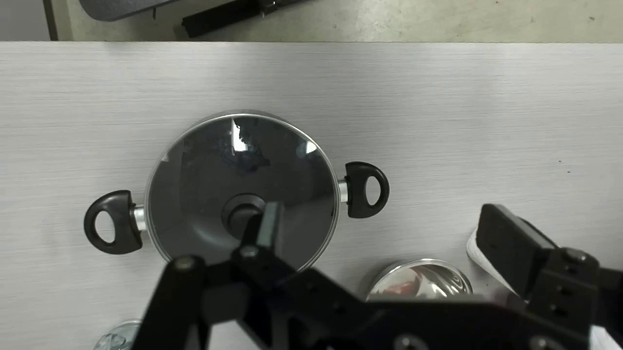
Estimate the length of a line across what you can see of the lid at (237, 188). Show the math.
Real size ~ 24.0 cm
Opposite edges: (149, 183), (338, 194)
Size in pixels = sqrt((338 - 149)**2 + (194 - 183)**2) = 189 px
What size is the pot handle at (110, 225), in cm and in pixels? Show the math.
Real size ~ 7.8 cm
Opposite edges: (105, 194), (116, 254)
Size in pixels = sqrt((116 - 105)**2 + (254 - 194)**2) = 61 px
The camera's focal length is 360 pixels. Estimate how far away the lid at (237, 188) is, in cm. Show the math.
Depth = focal length * real size / size in pixels = 360 * 24.0 / 189 = 45.7 cm
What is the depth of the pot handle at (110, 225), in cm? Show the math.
Depth = focal length * real size / size in pixels = 360 * 7.8 / 61 = 46.0 cm
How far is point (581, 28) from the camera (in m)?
1.55
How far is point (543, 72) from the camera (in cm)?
60.6
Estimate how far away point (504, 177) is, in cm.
64.9
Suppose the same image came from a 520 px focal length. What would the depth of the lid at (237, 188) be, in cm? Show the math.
Depth = focal length * real size / size in pixels = 520 * 24.0 / 189 = 66.0 cm
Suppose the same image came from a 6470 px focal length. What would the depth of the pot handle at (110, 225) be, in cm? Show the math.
Depth = focal length * real size / size in pixels = 6470 * 7.8 / 61 = 827.3 cm
